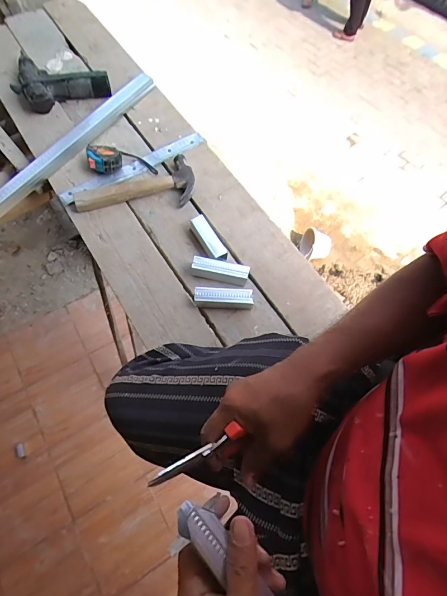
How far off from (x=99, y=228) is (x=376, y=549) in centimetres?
66.7

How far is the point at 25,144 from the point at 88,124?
158 mm

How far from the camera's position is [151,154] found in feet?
2.68

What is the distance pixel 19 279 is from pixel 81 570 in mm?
1661

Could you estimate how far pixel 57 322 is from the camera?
7.433 feet

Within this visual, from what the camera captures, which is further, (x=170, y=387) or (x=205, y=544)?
(x=170, y=387)

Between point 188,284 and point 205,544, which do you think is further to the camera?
point 188,284

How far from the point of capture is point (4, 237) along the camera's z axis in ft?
7.95

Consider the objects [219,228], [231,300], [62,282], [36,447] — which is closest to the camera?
[231,300]

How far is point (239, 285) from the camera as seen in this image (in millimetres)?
676

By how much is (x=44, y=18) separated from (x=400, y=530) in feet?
4.64

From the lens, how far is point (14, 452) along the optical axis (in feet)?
6.24

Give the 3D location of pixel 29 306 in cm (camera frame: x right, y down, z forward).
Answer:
(-123.3, 5.1, 226.4)

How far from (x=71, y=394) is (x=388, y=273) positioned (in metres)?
2.20

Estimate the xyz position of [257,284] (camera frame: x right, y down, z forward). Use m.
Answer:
(0.066, -0.026, 0.683)

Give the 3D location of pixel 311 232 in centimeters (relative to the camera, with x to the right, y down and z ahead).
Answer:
(61.6, -45.9, 249.4)

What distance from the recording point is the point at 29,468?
187.6 cm

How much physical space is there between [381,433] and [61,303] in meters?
2.27

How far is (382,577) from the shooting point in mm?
266

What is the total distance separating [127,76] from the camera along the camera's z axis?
3.020 ft

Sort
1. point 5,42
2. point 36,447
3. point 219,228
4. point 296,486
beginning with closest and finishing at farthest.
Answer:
1. point 296,486
2. point 219,228
3. point 5,42
4. point 36,447

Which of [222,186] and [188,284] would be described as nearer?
[188,284]

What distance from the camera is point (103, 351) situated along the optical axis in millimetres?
2149
